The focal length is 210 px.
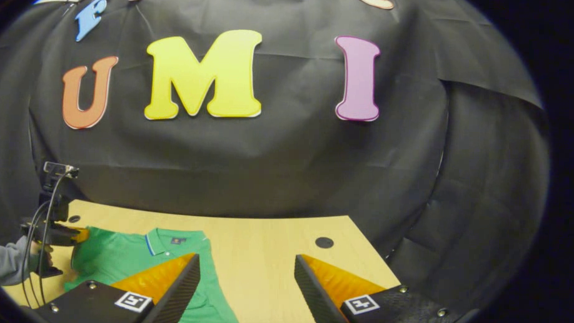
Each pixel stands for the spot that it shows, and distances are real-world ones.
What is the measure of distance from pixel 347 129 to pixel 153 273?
1.928ft

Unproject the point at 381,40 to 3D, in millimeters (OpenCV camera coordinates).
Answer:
(354, -474, 521)

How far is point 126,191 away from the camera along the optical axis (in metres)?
0.519

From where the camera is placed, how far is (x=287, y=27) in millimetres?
494

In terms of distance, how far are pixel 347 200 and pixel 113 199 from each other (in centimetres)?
84.3

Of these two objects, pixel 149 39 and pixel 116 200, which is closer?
pixel 149 39

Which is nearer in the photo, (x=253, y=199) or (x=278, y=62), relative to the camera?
(x=278, y=62)

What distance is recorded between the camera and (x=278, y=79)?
523 millimetres

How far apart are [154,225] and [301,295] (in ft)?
1.566

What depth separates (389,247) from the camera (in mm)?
760

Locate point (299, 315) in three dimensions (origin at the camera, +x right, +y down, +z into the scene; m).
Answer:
(0.043, 0.326, 0.272)

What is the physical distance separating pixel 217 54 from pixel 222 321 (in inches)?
28.85

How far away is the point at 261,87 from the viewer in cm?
52.2

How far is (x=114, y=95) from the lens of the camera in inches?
17.42

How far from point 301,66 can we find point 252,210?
51.8 centimetres

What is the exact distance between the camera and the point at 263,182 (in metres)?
0.587

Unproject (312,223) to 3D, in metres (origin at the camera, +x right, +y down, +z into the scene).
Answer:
(0.084, 0.217, 0.594)

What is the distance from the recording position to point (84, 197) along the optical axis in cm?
48.5

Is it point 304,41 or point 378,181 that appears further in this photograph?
point 378,181

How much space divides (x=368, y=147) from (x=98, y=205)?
3.322 ft

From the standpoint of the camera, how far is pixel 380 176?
63.7 cm
